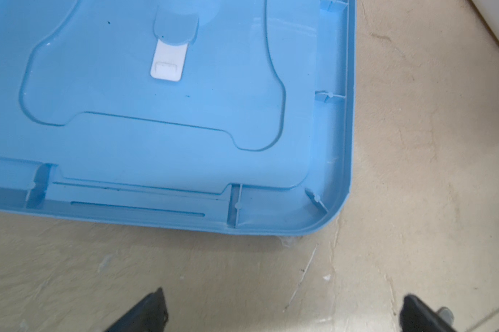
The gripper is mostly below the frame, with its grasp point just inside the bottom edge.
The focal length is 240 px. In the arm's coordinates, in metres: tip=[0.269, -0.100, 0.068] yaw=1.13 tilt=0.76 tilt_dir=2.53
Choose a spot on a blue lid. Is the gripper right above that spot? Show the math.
Blue lid: pixel (159, 119)
Spot straight below the gripper: (266, 287)
Error right in the picture ≈ -0.069 m
Error up in the picture ≈ 0.094 m
Picture right, in the arm's axes = (cos(yaw), sin(yaw)) = (cos(1.13), sin(1.13)) = (0.427, 0.904)
Picture up, in the arm's axes = (-sin(yaw), cos(yaw)) = (-0.904, 0.427)
Move = error right × picture right + error up × picture up = -0.069 × (0.427, 0.904) + 0.094 × (-0.904, 0.427) = (-0.114, -0.022) m
Target = tip + move = (0.269, -0.100) + (-0.114, -0.022) = (0.155, -0.122) m
Length of the move = √((-0.114)² + (-0.022)²) = 0.116 m
Lined up (within 0.02 m)? 0.116 ≥ 0.02, so no
